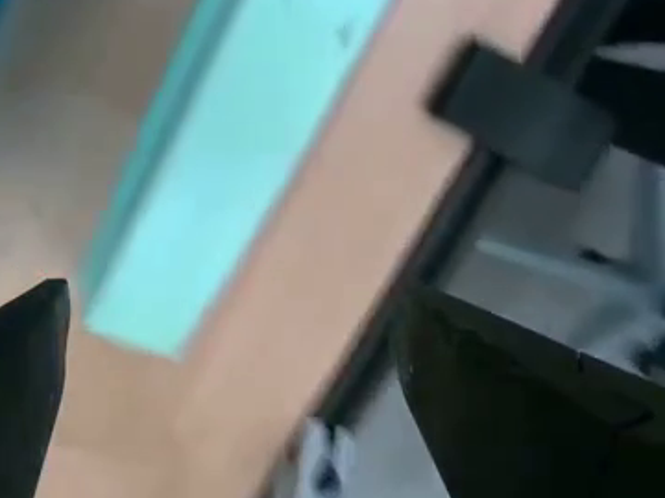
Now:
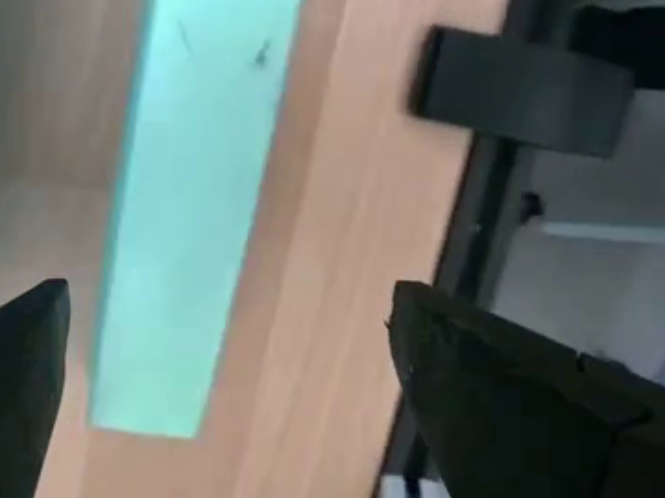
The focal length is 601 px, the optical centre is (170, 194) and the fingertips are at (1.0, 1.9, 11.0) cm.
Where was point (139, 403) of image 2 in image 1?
[132, 316]
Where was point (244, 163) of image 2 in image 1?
[298, 123]
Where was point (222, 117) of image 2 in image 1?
[293, 77]
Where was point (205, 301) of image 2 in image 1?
[224, 239]
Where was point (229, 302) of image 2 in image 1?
[243, 243]
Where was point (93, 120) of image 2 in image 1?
[141, 47]
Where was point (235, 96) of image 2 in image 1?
[310, 61]
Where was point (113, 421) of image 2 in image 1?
[105, 326]
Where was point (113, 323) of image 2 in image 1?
[135, 244]
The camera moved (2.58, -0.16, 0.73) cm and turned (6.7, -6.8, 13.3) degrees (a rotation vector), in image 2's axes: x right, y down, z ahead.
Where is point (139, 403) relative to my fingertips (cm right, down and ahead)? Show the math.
In image 1: (132, 316)
Lens distortion: small
With the camera's turn undone = (132, 316) rotated by (-6.7, 6.8, -13.3) degrees = (241, 388)
Parallax in x = 241 − 139 = 102 px
Pixels from centre = 241 − 170 = 71 px
Depth = (focal length × move right − pixels from centre × move ahead) ÷ parallax = (601 × 2.58 − 71 × 0.73) ÷ 102 = (1550.58 − 51.83) ÷ 102 = 1498.75 ÷ 102 = 14.7 cm
Right of the camera = (x − centre x) × depth ÷ focal length = (139 − 170) × 14.7 ÷ 601 = -0.8 cm
Down from the camera = (y − centre y) × depth ÷ focal length = (403 − 194) × 14.7 ÷ 601 = 5.1 cm
Offset = (right, down, depth) − fingertips = (-0.8, 5.1, 14.7) − (1.0, 1.9, 11.0) = (-1.8, 3.2, 3.7) cm
Is that point where the fingertips would close? no
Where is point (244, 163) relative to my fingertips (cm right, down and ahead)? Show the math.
In image 1: (298, 123)
Lens distortion: small
With the camera's turn undone = (298, 123) rotated by (-6.7, 6.8, -13.3) degrees = (360, 156)
Parallax in x = 360 − 244 = 116 px
Pixels from centre = 360 − 170 = 190 px
Depth = (focal length × move right − pixels from centre × move ahead) ÷ parallax = (601 × 2.58 − 190 × 0.73) ÷ 116 = (1550.58 − 138.7) ÷ 116 = 1411.88 ÷ 116 = 12.2 cm
Right of the camera = (x − centre x) × depth ÷ focal length = (244 − 170) × 12.2 ÷ 601 = 1.5 cm
Down from the camera = (y − centre y) × depth ÷ focal length = (163 − 194) × 12.2 ÷ 601 = -0.6 cm
Offset = (right, down, depth) − fingertips = (1.5, -0.6, 12.2) − (1.0, 1.9, 11.0) = (0.5, -2.5, 1.2) cm
Is that point where the fingertips would close? no
